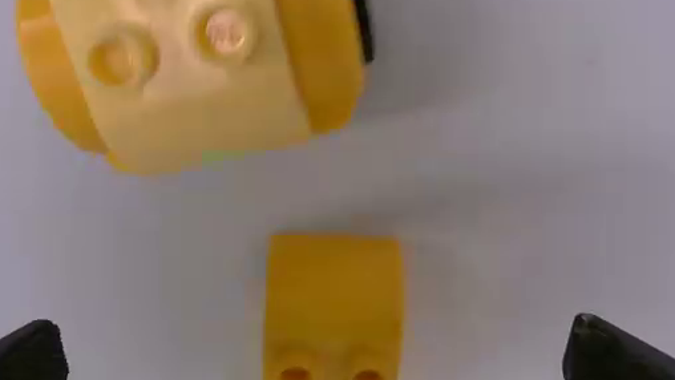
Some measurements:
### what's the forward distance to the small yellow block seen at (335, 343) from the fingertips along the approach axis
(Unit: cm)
1.2 cm

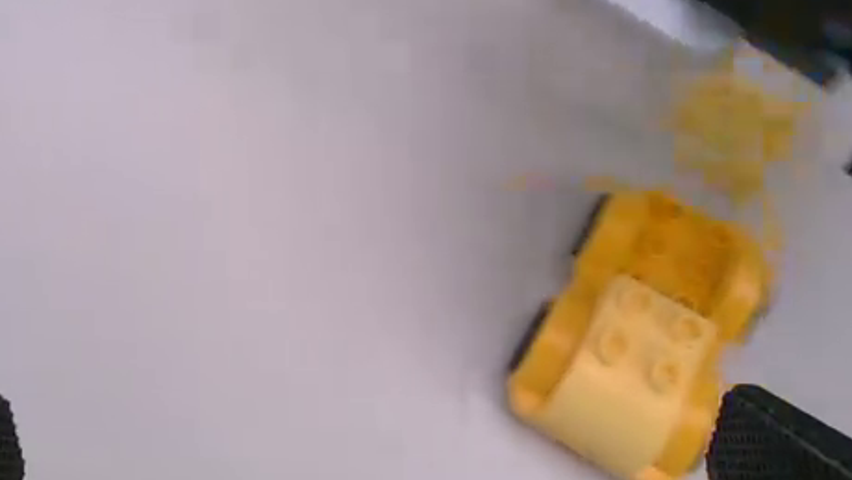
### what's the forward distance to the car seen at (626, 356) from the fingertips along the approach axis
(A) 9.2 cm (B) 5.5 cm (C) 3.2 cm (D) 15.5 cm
A

